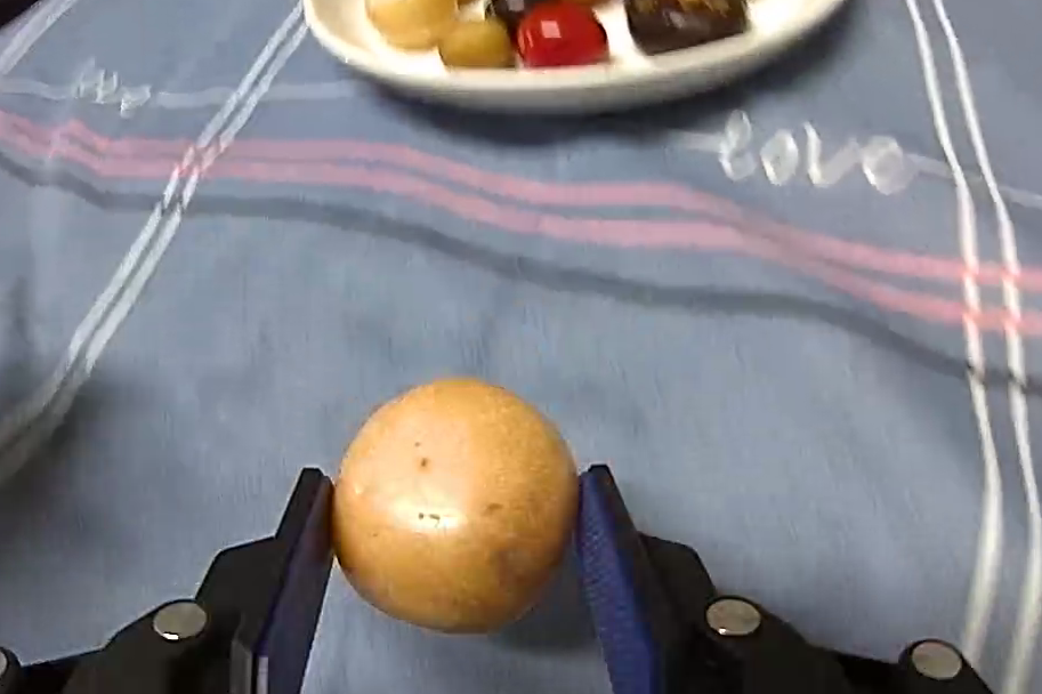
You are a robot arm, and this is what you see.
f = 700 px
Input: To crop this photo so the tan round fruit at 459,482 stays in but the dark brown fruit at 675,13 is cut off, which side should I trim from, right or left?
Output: right
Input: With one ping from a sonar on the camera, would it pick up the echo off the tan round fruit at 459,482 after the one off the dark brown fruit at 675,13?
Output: no
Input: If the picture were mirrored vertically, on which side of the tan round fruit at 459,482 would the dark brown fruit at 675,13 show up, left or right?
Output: right
